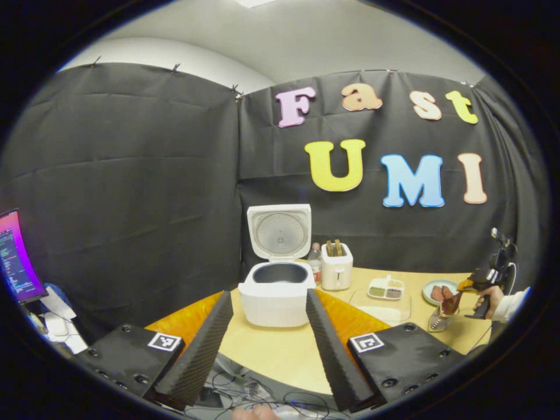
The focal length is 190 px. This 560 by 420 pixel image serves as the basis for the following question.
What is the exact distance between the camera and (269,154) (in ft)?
4.052

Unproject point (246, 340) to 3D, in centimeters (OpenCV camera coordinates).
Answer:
(-10.2, 48.4, 45.6)

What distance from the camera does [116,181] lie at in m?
0.602

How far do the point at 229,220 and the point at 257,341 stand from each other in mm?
960

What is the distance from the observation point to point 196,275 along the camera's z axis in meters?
1.019

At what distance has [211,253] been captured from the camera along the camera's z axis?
1.129m

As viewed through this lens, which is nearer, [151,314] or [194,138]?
[151,314]

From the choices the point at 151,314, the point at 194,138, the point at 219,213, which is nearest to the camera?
the point at 151,314

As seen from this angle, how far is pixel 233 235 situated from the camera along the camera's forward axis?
1.301m

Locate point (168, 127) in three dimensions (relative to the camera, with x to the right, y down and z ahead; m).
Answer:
(-0.630, -0.542, 0.825)

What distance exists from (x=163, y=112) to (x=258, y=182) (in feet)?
2.749

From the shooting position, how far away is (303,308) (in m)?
0.487

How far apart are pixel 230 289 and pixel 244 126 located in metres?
1.440

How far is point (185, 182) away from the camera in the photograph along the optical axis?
0.970 metres

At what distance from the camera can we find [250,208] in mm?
743

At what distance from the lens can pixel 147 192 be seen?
76.3 centimetres

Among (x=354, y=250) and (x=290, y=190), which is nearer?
(x=354, y=250)

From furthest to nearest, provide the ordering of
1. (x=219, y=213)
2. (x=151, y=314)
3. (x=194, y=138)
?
(x=219, y=213)
(x=194, y=138)
(x=151, y=314)

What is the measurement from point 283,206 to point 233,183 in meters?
0.707

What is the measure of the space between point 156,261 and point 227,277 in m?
0.575

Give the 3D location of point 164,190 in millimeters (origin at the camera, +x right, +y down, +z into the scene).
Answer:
(-613, -122, 854)

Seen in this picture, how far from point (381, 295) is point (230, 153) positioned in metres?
1.355
